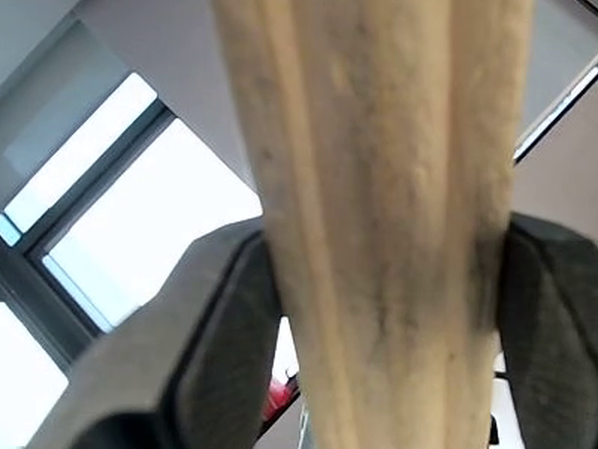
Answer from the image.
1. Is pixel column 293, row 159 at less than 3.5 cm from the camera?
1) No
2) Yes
1
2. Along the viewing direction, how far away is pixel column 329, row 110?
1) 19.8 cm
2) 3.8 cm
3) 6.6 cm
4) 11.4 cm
3
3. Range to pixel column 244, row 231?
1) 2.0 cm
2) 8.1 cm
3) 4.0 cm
2
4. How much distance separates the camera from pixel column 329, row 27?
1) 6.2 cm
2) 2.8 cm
1
